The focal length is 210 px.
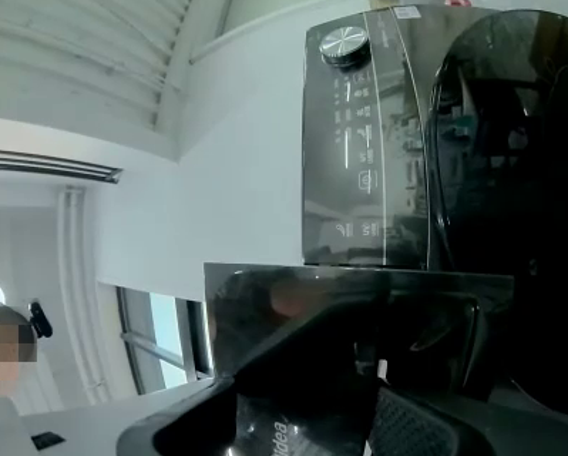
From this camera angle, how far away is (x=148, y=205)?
6.455 feet

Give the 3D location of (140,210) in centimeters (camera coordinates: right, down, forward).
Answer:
(-146.2, -23.1, 204.3)

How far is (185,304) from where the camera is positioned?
1.965 meters

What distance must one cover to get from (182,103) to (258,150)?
3.683 ft

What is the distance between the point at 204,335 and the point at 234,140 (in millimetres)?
1839

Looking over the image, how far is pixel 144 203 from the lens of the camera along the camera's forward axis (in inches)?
79.19

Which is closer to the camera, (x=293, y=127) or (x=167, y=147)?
(x=293, y=127)

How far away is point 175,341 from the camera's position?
215.5 centimetres

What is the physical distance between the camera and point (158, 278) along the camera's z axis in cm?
182.9

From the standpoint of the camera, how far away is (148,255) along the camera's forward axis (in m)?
1.923

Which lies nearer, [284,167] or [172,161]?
[284,167]

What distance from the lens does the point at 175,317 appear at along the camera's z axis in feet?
7.029

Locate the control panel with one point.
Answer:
[362,157]

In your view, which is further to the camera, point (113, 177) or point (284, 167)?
point (113, 177)

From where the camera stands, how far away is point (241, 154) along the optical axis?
1.487 m

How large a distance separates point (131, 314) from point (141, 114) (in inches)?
104.63

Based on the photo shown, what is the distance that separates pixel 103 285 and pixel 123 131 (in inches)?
100.21

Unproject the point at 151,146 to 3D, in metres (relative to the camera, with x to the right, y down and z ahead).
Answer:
(-1.039, -0.679, 1.591)
